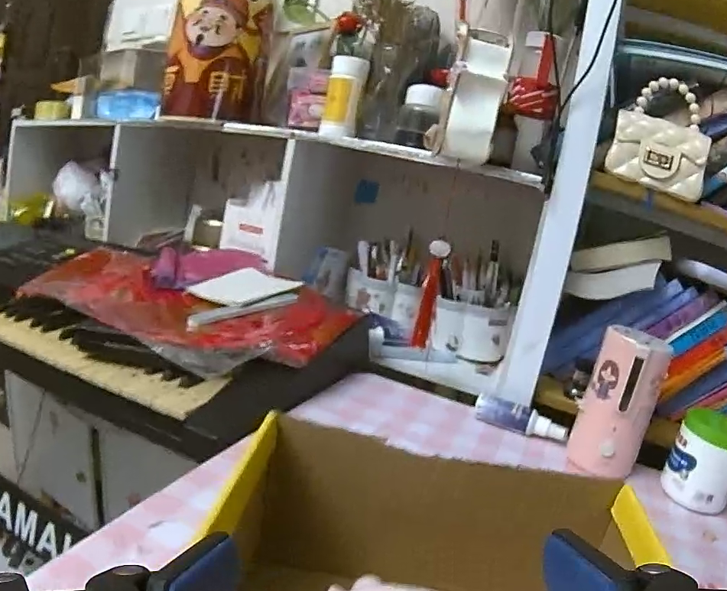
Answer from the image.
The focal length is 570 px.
Q: What's the difference between how far the surface at x=112, y=390 is and how far the open cardboard box at x=430, y=501 is from the camera?
(A) 33 centimetres (B) 23 centimetres
A: (B) 23 centimetres
Q: Please compute the straight-line distance between the open cardboard box at x=430, y=501 and the surface at x=112, y=390.
(A) 13 centimetres (B) 40 centimetres (C) 23 centimetres (D) 70 centimetres
A: (B) 40 centimetres
Q: camera to the surface at x=206, y=428 distance pls
(A) 13 centimetres (B) 33 centimetres (C) 21 centimetres (D) 54 centimetres
A: (D) 54 centimetres
Q: I'd like the distance from the camera to the surface at x=554, y=485.
(A) 16 centimetres (B) 74 centimetres (C) 34 centimetres
A: (C) 34 centimetres
Q: From where the camera sits, does the surface at x=362, y=402 lie nearer than the surface at x=578, y=512?
(A) No (B) Yes
A: (A) No
